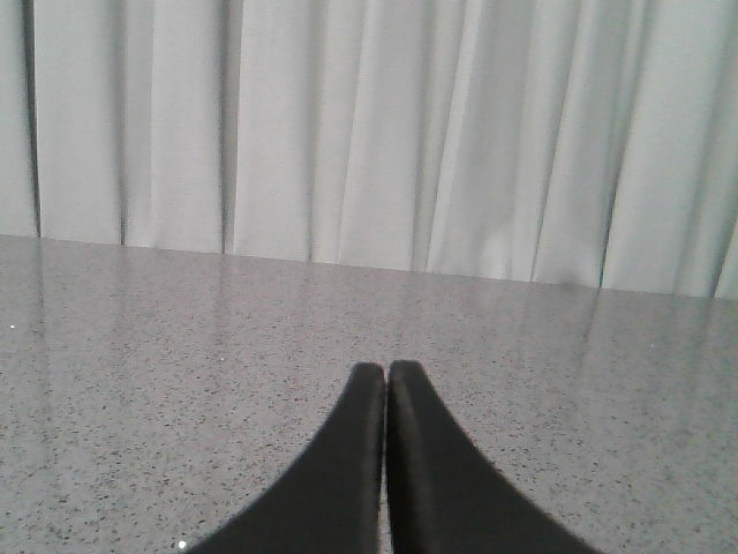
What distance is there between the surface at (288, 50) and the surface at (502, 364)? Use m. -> 0.445 m
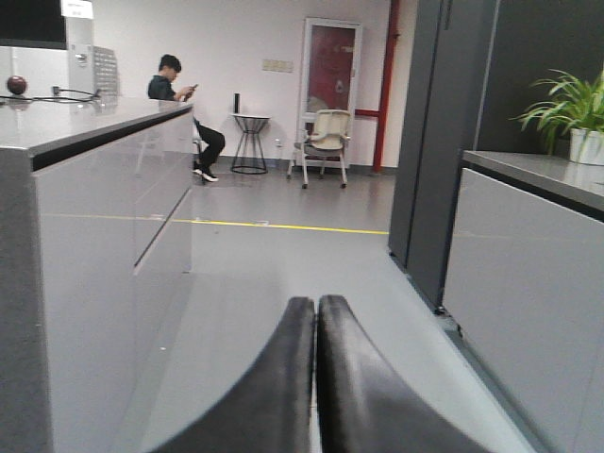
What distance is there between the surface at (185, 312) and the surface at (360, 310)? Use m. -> 0.843 m
